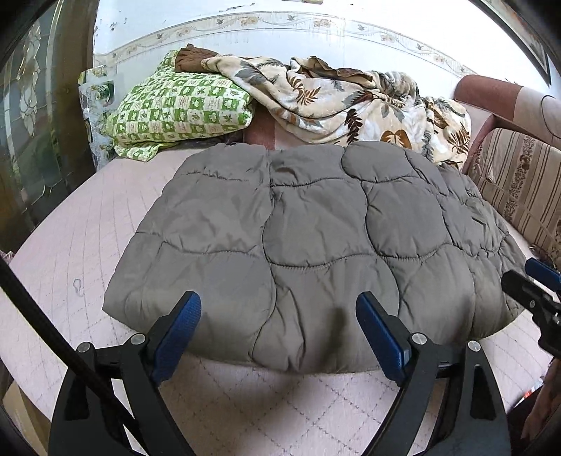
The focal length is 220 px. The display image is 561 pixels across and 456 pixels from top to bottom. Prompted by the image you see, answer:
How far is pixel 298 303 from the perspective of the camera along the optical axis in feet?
0.469

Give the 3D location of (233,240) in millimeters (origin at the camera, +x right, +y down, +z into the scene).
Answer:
(-38, 5, 175)

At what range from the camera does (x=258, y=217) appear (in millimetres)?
191

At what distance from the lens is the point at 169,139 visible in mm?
555

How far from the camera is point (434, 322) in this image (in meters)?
0.124

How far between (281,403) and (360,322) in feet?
0.333

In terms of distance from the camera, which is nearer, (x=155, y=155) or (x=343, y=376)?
(x=343, y=376)

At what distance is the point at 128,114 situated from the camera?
480mm

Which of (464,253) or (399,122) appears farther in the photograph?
(399,122)

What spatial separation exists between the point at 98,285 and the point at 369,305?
0.974ft

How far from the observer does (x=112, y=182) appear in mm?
444

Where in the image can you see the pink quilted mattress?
(80, 238)

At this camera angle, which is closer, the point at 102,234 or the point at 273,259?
the point at 273,259

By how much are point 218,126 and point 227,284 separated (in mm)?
511

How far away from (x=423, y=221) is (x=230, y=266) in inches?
7.05

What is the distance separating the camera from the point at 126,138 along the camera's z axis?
52.1cm

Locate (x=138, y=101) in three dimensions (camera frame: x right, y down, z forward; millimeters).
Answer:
(-451, -422, 483)

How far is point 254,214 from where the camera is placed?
0.632 feet
